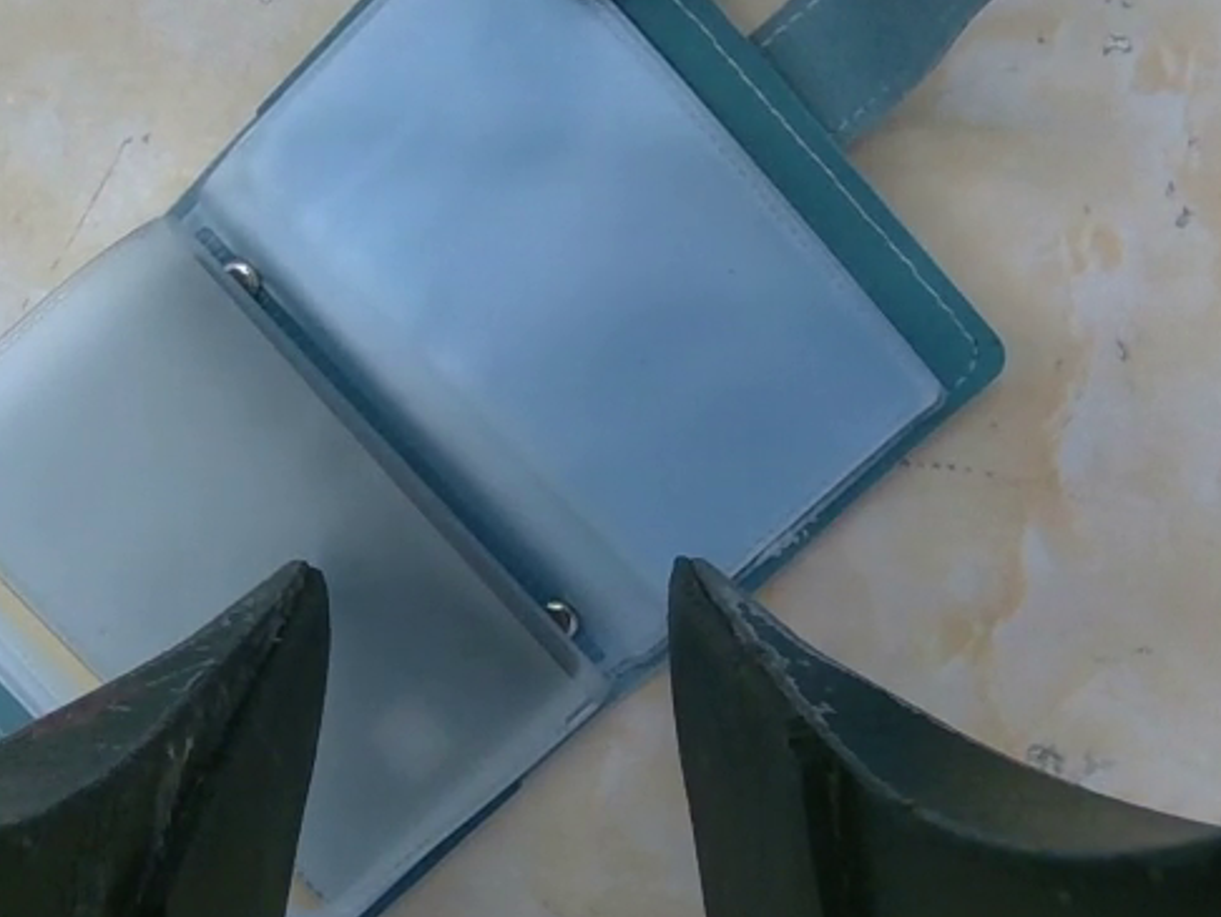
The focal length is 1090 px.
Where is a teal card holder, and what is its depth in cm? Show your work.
Location: (528, 337)
Edge pixels: (279, 92), (758, 583)
Size in pixels = √((758 − 279)² + (583 − 92)²) = 686 px
Actual size ≈ 10.0 cm
Depth = focal length × actual size ÷ size in pixels = 1090 × 10.0 ÷ 686 = 15.9 cm
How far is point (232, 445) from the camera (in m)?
0.155
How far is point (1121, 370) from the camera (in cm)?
16.9
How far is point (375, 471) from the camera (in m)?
0.156
